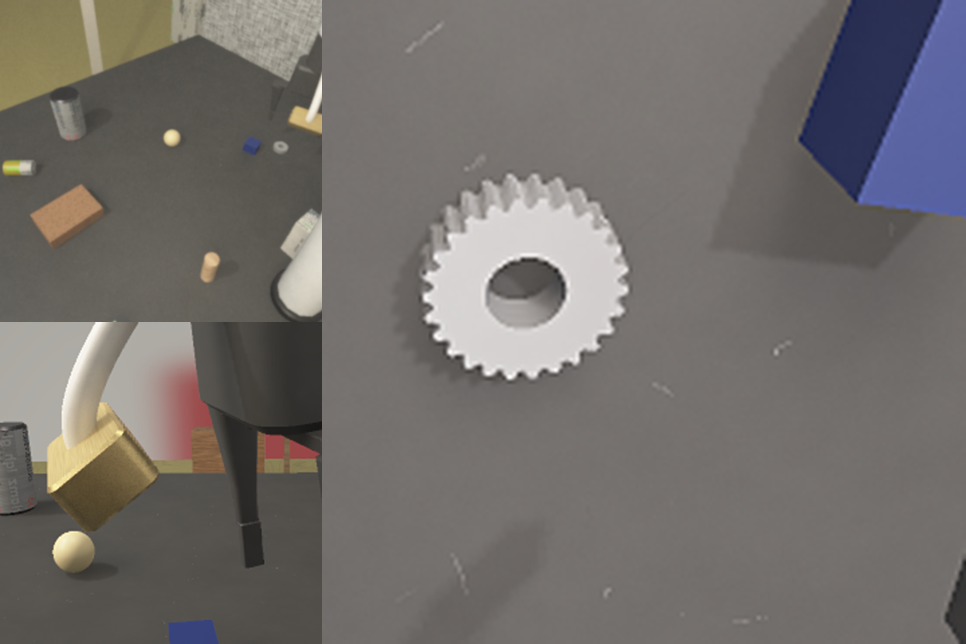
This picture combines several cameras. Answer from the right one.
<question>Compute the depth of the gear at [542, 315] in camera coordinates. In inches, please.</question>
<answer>6.9 inches</answer>
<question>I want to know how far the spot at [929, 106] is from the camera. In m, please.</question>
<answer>0.152 metres</answer>
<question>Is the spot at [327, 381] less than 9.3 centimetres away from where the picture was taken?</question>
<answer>No</answer>
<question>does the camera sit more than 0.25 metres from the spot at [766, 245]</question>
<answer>No</answer>
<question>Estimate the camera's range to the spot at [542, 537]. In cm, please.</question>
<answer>21.3 centimetres</answer>
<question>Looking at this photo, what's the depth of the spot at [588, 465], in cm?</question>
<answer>20.5 centimetres</answer>
